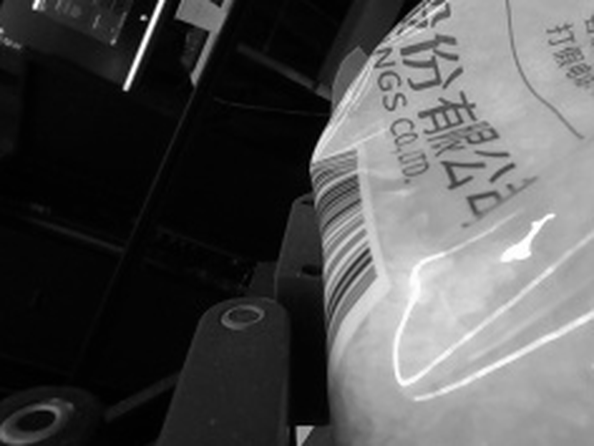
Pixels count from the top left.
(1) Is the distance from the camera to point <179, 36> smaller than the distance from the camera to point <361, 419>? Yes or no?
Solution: no
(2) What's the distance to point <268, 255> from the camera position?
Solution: roughly 2.08 m
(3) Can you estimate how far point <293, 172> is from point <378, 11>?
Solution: roughly 0.59 m
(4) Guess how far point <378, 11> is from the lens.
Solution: roughly 1.71 m
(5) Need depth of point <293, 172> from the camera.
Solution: roughly 1.90 m
